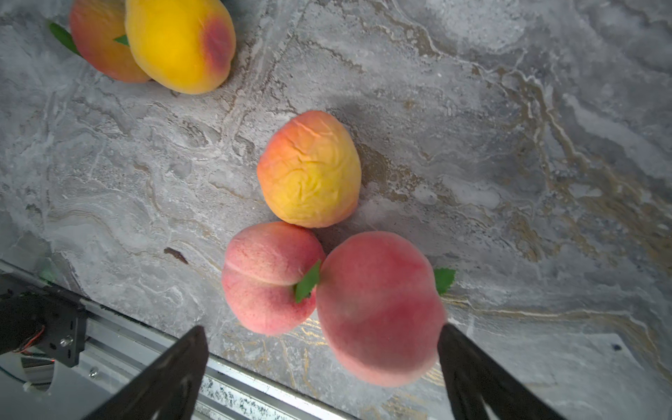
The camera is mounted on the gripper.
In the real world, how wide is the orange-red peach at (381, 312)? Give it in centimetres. 6.5cm
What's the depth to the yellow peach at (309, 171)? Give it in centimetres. It's roughly 13.5cm from the lens.
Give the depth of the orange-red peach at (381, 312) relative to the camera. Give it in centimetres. Maybe 11.4cm.
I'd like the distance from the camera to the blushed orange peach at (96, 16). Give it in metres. Maybe 0.201m.
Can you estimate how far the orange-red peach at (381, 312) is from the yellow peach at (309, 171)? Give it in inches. Around 3.1in.
